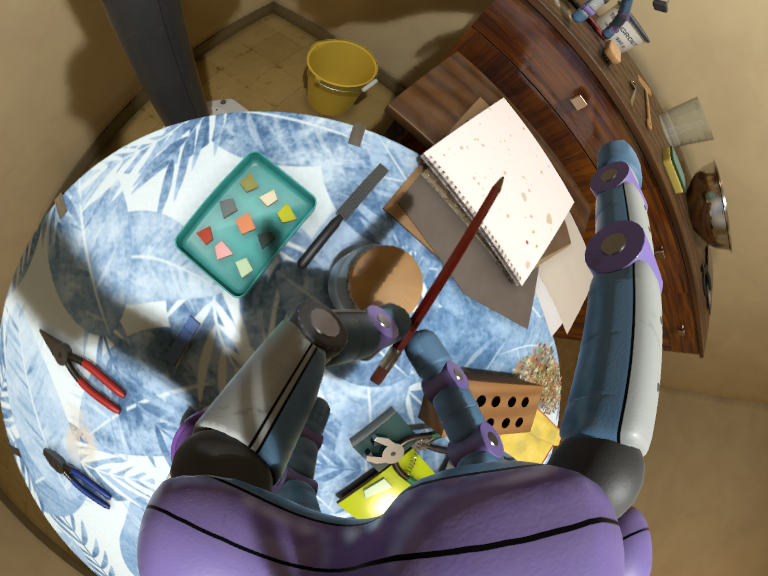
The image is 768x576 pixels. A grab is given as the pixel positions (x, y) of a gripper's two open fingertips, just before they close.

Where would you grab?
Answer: [[229, 232], [261, 216]]

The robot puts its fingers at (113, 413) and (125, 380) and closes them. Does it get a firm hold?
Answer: No

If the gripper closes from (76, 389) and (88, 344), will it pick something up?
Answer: Yes

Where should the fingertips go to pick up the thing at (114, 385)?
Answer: [[79, 390], [85, 346]]

